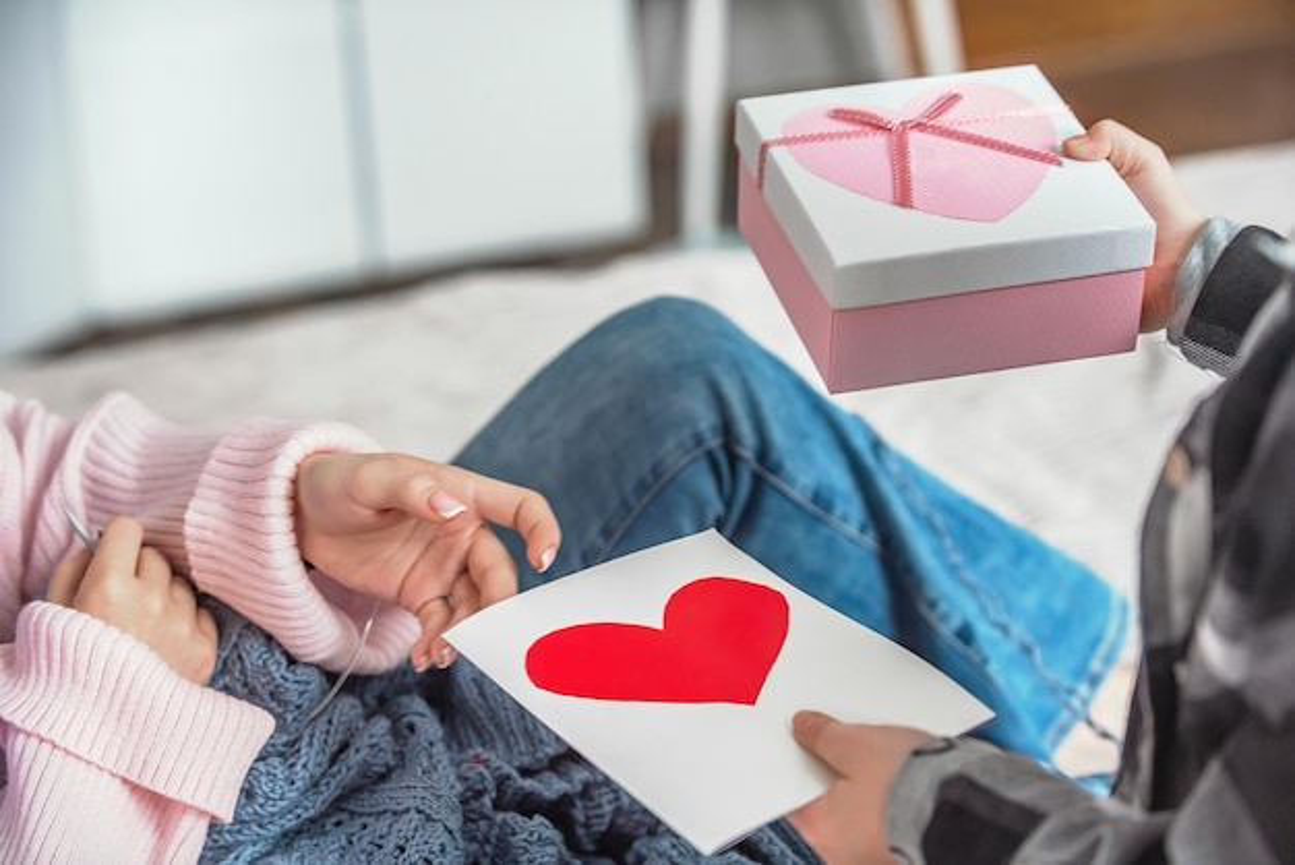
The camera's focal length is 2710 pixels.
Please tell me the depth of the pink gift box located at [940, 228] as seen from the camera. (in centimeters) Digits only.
121
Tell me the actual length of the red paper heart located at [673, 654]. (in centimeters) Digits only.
12
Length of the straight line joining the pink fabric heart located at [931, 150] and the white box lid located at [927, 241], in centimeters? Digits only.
8
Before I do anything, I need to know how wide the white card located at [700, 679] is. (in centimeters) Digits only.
13
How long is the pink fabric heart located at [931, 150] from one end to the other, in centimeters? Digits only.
13
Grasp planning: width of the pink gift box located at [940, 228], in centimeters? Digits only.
19
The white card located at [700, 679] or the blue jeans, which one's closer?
white card
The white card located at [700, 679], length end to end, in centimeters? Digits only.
24
